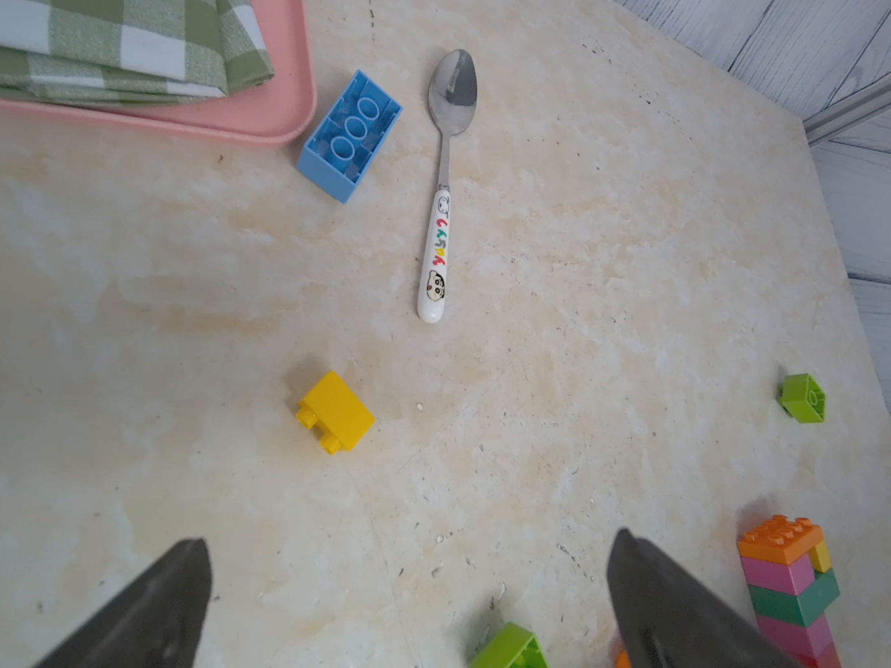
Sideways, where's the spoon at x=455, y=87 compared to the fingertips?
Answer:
3.8 centimeters to the right
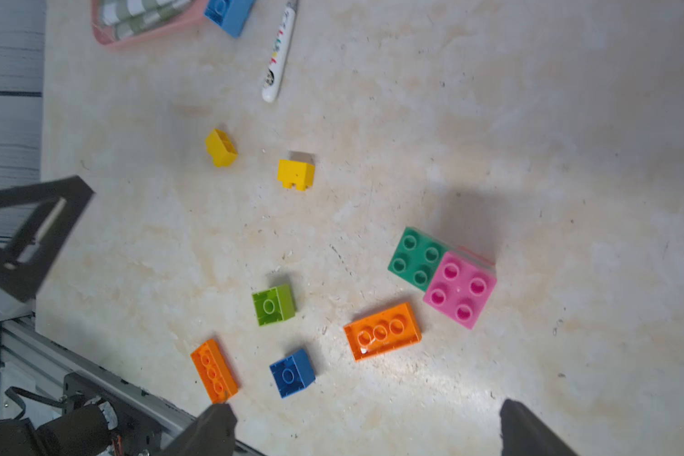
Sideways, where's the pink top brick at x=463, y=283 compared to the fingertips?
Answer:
5.9 centimeters to the right
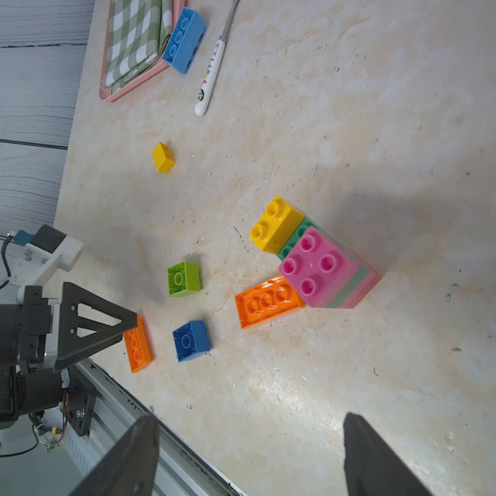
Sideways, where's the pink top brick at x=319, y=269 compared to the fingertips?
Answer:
3.6 centimeters to the right
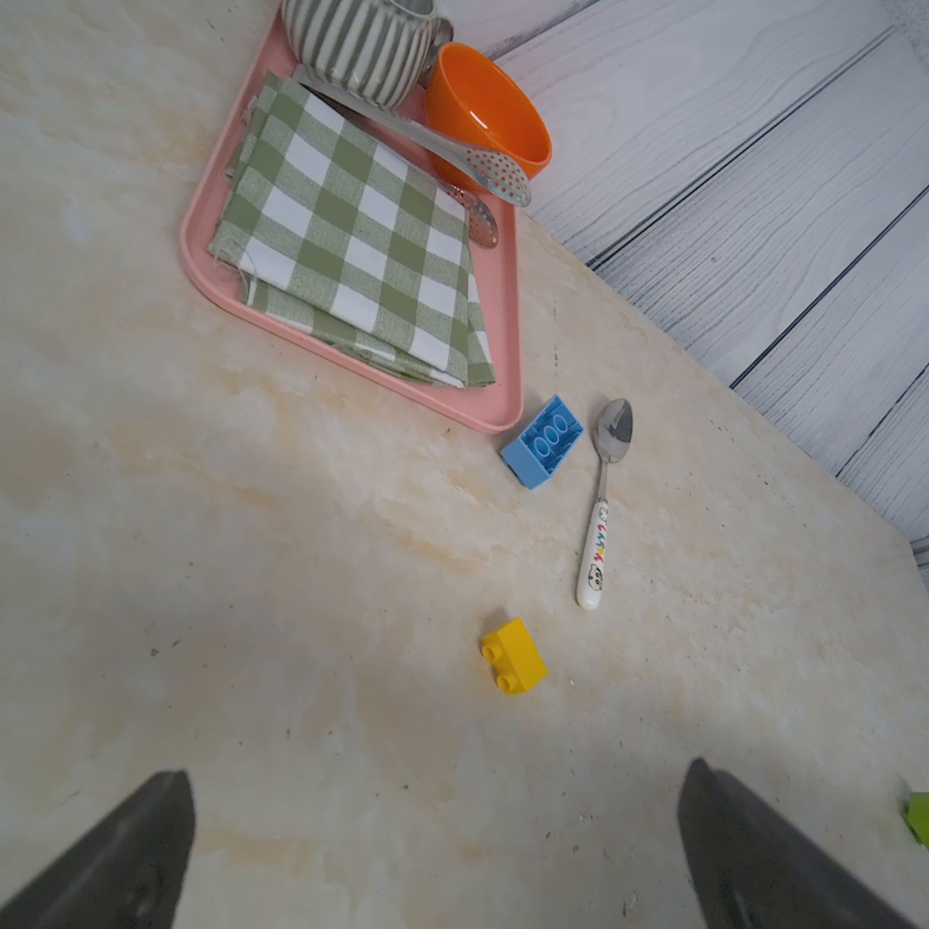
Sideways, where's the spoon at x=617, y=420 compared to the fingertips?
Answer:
15.1 centimeters to the right
